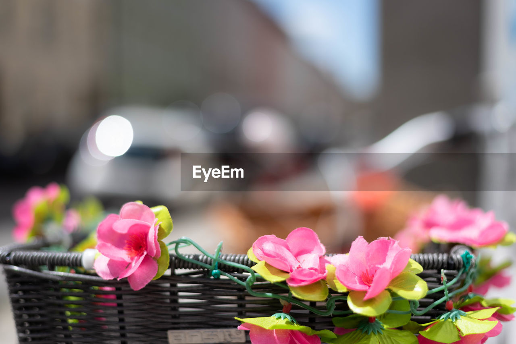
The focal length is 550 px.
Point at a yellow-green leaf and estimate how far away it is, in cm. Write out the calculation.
Pixel: (285, 326)
Edge pixels: (235, 318), (336, 336)
Size in the image = sqrt((336 - 235)^2 + (336 - 318)^2) = 103 px
Actual size: about 7.1 cm
Distance = focal length * actual size / size in the image = 550 * 7.1 / 103 = 37.9 cm
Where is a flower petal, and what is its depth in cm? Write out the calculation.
Pixel: (275, 253)
Edge pixels: (256, 240), (296, 266)
Size in the image = sqrt((296 - 256)^2 + (266 - 240)^2) = 48 px
Actual size: about 3.4 cm
Distance = focal length * actual size / size in the image = 550 * 3.4 / 48 = 39.0 cm
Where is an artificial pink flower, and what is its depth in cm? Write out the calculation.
Pixel: (453, 224)
Edge pixels: (400, 232), (507, 226)
Size in the image = sqrt((507 - 400)^2 + (232 - 226)^2) = 107 px
Actual size: about 9.6 cm
Distance = focal length * actual size / size in the image = 550 * 9.6 / 107 = 49.3 cm
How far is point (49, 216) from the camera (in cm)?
61.6
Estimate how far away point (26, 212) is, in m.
0.61
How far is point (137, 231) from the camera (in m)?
0.41
